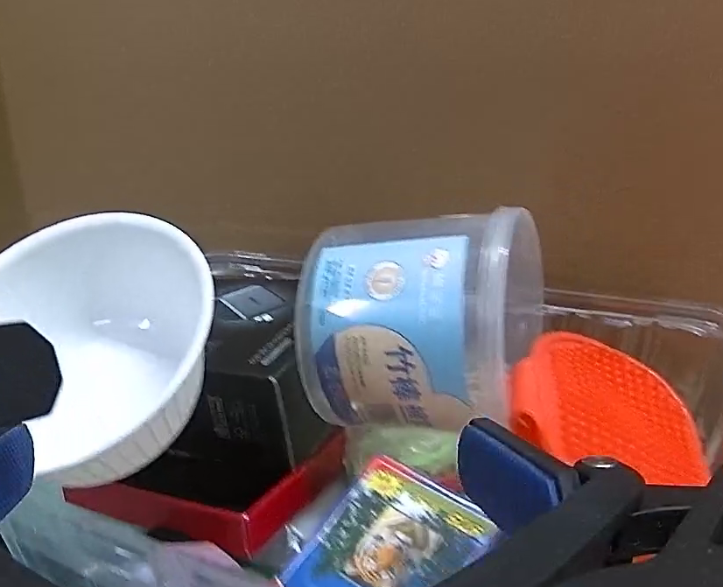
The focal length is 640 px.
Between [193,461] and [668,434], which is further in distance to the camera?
[193,461]

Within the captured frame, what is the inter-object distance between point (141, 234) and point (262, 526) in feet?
0.394

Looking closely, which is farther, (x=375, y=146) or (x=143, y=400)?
(x=375, y=146)

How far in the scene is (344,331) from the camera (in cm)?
24.3

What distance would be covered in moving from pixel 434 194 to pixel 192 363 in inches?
6.72

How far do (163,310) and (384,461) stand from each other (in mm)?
102

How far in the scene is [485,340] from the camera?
221 millimetres

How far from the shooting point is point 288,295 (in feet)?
1.030

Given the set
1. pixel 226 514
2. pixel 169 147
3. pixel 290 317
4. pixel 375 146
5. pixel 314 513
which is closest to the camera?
pixel 226 514

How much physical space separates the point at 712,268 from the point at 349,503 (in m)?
0.199

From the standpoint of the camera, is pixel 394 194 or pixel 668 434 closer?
pixel 668 434

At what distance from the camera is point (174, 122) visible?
36.4 cm

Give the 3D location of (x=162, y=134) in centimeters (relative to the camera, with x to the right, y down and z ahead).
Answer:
(-11.7, -9.6, 37.1)

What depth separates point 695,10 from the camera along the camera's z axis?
0.782 ft

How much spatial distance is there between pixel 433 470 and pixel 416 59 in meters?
0.186

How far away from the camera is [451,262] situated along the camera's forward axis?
232 millimetres

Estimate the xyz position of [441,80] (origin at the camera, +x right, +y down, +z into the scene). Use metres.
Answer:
(0.040, -0.099, 0.297)

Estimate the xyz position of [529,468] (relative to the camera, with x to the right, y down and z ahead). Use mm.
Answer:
(29, 29, 106)

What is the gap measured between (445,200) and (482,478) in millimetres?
216

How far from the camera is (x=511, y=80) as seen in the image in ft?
0.932

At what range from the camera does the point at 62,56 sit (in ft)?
1.232

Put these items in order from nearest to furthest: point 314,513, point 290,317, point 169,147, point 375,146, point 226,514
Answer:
point 226,514 < point 314,513 < point 290,317 < point 375,146 < point 169,147

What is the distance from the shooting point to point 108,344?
257 millimetres
